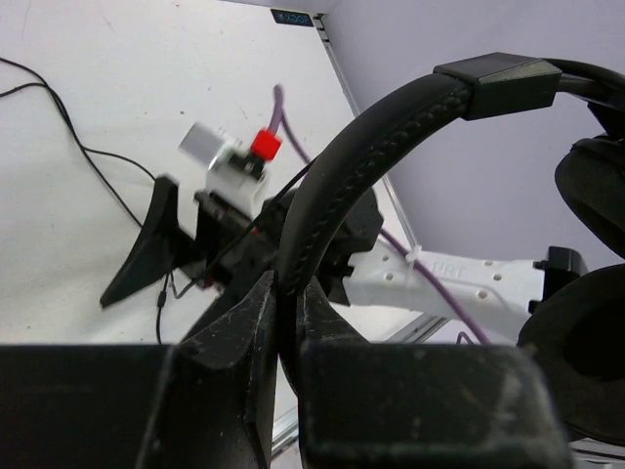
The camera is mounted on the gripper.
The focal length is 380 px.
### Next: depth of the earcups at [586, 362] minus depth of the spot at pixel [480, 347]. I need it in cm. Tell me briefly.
It's 13 cm farther away.

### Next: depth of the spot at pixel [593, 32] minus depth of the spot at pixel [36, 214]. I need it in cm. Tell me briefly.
It's 12 cm farther away.

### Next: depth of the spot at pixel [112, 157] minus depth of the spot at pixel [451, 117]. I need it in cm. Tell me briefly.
It's 41 cm farther away.

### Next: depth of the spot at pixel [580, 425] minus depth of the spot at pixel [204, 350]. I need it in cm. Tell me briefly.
It's 8 cm farther away.

